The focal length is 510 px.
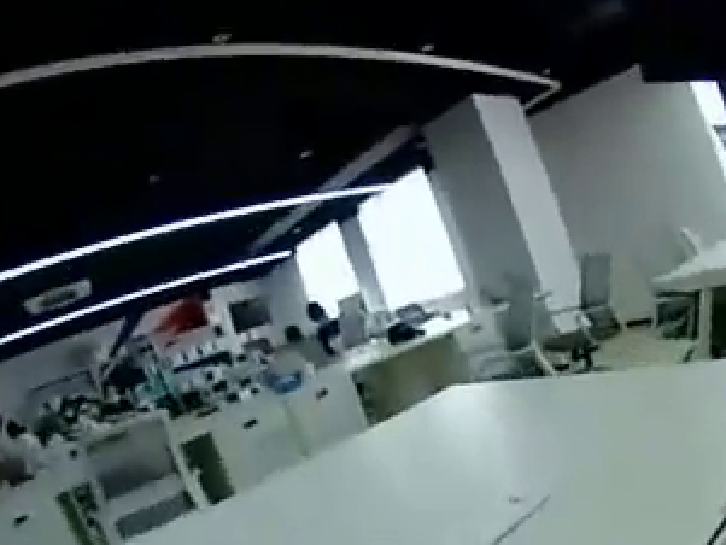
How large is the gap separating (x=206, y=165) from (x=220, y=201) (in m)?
0.987

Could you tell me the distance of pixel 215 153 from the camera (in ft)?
13.814

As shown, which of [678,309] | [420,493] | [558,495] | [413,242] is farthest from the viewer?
[413,242]

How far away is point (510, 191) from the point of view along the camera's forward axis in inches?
178.76

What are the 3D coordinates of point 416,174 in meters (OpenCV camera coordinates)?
(0.614, -1.176, 5.996)

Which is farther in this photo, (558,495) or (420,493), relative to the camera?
(420,493)

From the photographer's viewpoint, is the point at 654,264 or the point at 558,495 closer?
the point at 558,495

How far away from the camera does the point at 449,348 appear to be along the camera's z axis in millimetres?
3143

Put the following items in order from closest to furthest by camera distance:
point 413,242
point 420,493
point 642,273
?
point 420,493 → point 642,273 → point 413,242

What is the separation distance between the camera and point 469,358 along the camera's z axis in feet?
10.092

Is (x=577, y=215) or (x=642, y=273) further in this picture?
(x=577, y=215)

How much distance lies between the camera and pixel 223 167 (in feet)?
14.958

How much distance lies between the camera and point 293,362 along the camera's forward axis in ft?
10.682

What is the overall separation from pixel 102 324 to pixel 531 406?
18.811 ft

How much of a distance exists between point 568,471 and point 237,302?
5.258m

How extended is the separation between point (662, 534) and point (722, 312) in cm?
232.2

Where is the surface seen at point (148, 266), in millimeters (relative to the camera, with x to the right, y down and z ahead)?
(-2519, -145, 5630)

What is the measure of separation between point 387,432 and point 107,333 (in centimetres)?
538.8

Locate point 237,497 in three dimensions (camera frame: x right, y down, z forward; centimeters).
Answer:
(-25.5, 43.1, 90.6)

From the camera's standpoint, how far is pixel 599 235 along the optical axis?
16.777 ft

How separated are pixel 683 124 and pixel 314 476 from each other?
493.7 cm

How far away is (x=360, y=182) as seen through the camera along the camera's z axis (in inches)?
242.89

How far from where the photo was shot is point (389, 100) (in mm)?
4517
